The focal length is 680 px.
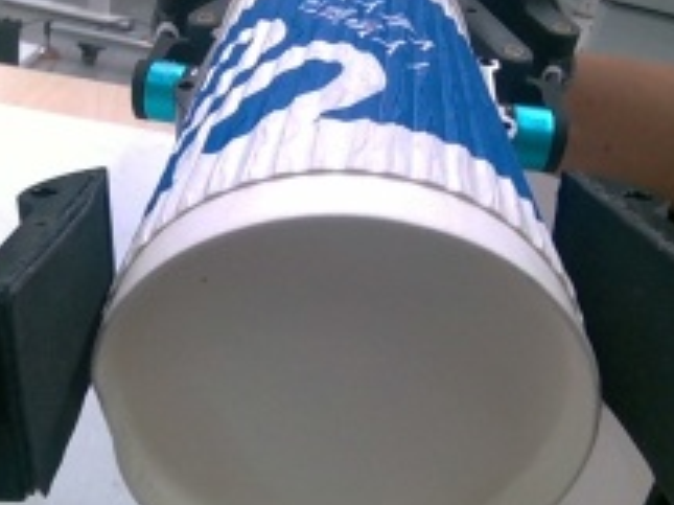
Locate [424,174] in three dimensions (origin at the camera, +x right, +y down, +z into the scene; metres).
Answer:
(0.009, -0.008, 0.074)

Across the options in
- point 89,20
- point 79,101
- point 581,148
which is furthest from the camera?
point 89,20

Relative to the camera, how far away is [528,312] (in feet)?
0.248

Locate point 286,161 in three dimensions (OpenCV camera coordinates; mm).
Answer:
(-6, -10, 74)

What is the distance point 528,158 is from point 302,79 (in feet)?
0.290

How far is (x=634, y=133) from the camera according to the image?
334mm

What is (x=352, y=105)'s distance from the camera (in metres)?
0.084

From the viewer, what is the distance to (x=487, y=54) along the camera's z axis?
7.27 inches

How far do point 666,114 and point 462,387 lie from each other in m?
0.301

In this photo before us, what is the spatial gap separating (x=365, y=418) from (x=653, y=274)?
3.8 cm

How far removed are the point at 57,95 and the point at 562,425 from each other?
46.2 cm

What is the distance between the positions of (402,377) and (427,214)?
0.067 ft

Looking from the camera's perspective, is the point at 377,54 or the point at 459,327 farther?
the point at 377,54

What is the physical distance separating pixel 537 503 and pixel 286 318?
4.0 cm

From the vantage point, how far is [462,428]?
0.275ft

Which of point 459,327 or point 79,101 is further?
point 79,101

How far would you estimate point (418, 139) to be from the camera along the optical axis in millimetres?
80

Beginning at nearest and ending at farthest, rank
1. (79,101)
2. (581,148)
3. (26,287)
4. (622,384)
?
(26,287) < (622,384) < (581,148) < (79,101)

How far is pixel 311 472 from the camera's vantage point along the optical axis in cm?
8.6

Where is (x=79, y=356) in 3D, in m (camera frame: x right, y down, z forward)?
(-0.032, 0.013, 0.083)

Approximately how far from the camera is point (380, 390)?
0.080 meters

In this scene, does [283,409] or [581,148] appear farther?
[581,148]

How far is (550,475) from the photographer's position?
86mm
